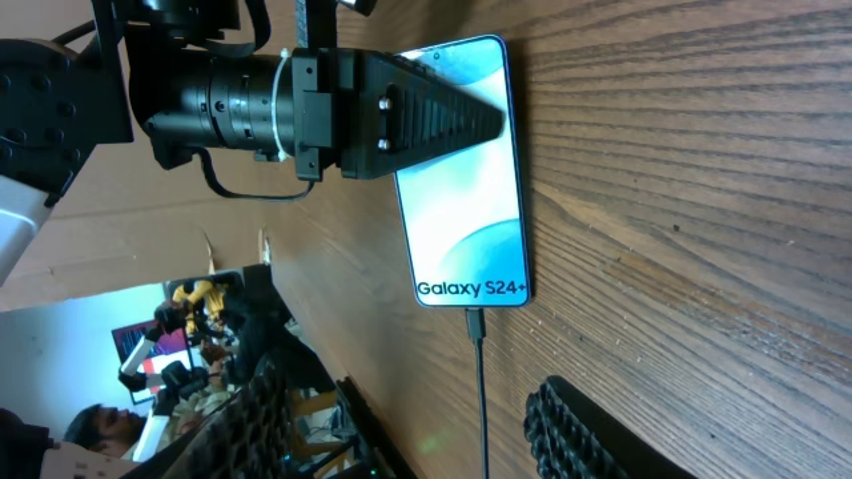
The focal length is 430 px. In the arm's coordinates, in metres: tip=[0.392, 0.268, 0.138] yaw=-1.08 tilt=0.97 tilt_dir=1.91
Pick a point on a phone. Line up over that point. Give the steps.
Phone: at (459, 188)
Going straight down, the gripper lands at: (724, 263)
Error right in the picture ≈ -0.135 m
Error up in the picture ≈ 0.013 m
Picture right, in the arm's axes = (cos(yaw), sin(yaw)) = (cos(-1.08), sin(-1.08)) = (0.471, -0.882)
Picture up, in the arm's axes = (-sin(yaw), cos(yaw)) = (0.882, 0.471)
Move = error right × picture right + error up × picture up = -0.135 × (0.471, -0.882) + 0.013 × (0.882, 0.471) = (-0.052, 0.125) m
Target = tip + move = (0.392, 0.268) + (-0.052, 0.125) = (0.340, 0.393) m
Length of the move = √((-0.052)² + 0.125²) = 0.135 m
Lined up to begin with (within 0.02 m)? 0.135 ≥ 0.02, so no
